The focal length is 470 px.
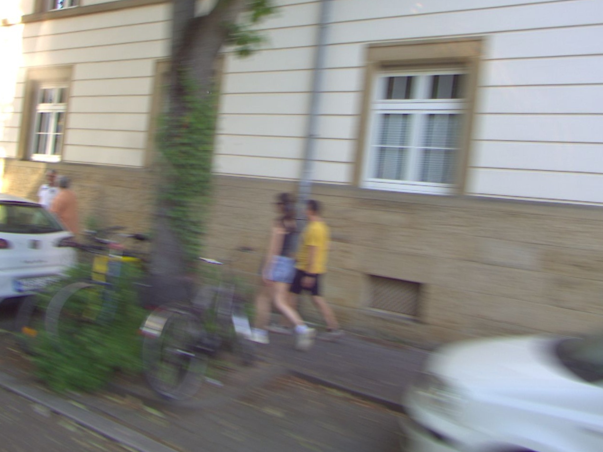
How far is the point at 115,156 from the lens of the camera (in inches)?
339

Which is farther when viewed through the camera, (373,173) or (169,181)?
(373,173)

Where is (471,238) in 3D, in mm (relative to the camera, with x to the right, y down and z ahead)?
(2094, 144, 6049)

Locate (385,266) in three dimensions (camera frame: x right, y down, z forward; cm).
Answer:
(112, 53, 645)

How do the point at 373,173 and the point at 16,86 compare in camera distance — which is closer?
the point at 373,173

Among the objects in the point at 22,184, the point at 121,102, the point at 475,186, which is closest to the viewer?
the point at 475,186

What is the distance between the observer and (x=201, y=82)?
4329 mm

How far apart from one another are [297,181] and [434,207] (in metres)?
2.04

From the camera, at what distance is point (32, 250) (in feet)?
17.0

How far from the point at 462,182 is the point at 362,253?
1551mm

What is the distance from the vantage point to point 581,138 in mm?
5683

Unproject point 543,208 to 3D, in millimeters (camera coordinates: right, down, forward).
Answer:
(2799, -201, 5759)

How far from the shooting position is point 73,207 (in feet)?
26.8

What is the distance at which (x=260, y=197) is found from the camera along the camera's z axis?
7267 mm

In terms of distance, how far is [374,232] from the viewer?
21.5ft

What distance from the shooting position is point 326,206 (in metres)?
6.80

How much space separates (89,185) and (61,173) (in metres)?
0.88

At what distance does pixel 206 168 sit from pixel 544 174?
4008mm

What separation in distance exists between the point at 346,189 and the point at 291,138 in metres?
1.22

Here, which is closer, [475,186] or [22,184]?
[475,186]

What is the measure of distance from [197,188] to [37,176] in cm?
691

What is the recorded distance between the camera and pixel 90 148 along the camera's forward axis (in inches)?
352

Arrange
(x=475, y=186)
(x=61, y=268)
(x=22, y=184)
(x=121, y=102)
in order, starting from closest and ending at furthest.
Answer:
(x=61, y=268) < (x=475, y=186) < (x=121, y=102) < (x=22, y=184)
